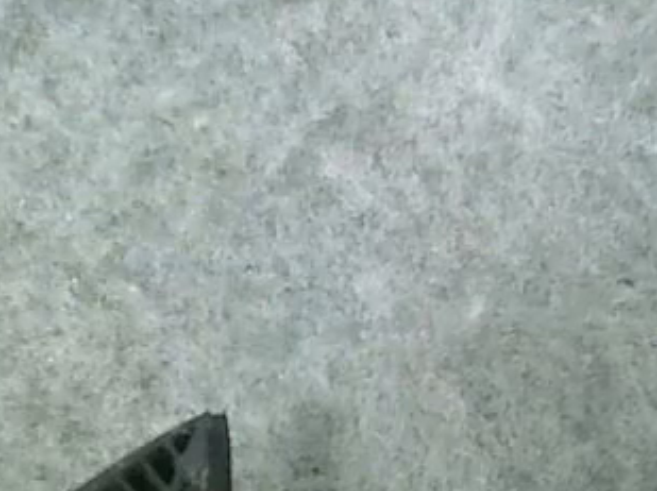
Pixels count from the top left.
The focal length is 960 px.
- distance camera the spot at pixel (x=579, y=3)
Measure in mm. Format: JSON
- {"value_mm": 189}
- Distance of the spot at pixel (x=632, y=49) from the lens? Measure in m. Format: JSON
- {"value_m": 0.189}
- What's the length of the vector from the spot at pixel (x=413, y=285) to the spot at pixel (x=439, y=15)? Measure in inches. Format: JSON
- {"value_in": 2.1}
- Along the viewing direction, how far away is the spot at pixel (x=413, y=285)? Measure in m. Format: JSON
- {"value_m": 0.165}
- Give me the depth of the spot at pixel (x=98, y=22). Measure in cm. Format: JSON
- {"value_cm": 16.7}
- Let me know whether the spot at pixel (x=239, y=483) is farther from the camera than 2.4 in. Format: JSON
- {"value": true}
